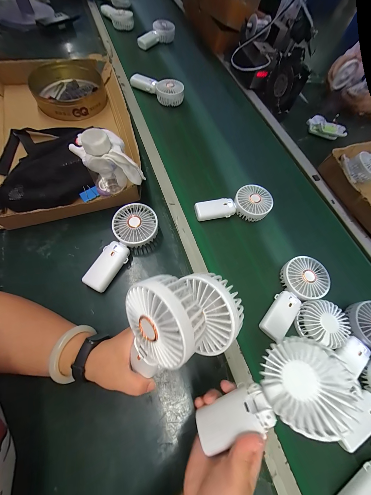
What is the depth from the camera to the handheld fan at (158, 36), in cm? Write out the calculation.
Edges: (137, 39), (175, 28)
Physical size across the line of sight ≈ 16.2 cm
Apparent size = sqrt((175 - 137)^2 + (39 - 28)^2) = 40 px
Focal length ≈ 190 px
Depth = focal length * physical size / apparent size = 190 * 16.2 / 40 = 77.0 cm
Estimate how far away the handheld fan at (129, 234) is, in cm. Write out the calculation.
Edges: (144, 204), (99, 293)
Physical size across the line of sight ≈ 19.4 cm
Apparent size = sqrt((144 - 99)^2 + (293 - 204)^2) = 100 px
Depth = focal length * physical size / apparent size = 190 * 19.4 / 100 = 36.9 cm
